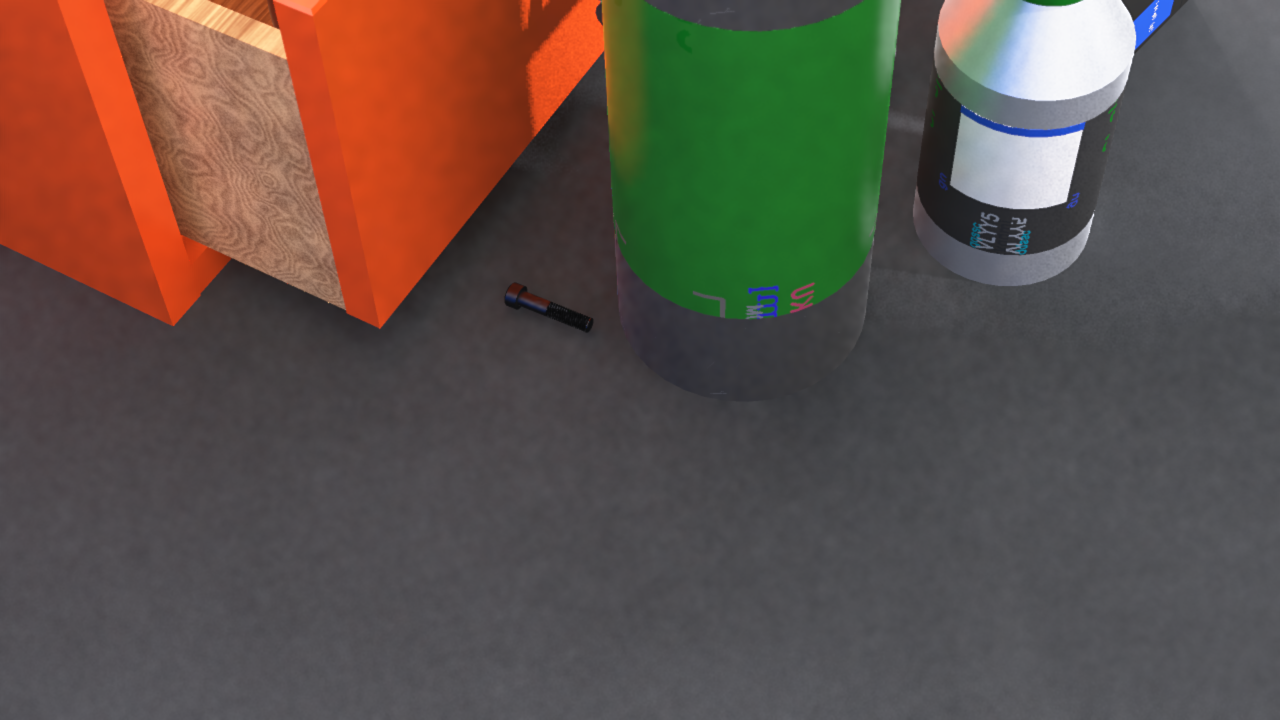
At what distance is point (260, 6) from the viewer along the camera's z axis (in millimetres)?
658

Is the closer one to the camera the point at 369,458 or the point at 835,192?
the point at 835,192

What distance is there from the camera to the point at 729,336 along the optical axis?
0.552 meters

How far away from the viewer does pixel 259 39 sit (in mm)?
504

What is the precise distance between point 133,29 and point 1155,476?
0.311 meters

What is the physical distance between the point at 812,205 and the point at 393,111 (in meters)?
0.117

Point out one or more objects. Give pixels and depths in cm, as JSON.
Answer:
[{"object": "bolt", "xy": [545, 307], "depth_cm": 59.2}]

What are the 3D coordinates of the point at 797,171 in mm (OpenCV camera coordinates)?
(40, -48, 498)

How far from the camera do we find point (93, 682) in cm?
52.7

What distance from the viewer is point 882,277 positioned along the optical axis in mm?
604

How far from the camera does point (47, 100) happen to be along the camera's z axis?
0.533 m

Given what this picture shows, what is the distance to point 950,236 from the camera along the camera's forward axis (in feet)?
1.948

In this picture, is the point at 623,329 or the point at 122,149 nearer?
the point at 122,149

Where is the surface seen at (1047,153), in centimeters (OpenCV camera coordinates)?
(11.5, -5.8, 55.2)

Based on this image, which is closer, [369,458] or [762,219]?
[762,219]

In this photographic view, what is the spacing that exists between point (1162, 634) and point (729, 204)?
166mm

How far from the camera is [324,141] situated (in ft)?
1.692

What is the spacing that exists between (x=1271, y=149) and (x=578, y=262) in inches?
8.97
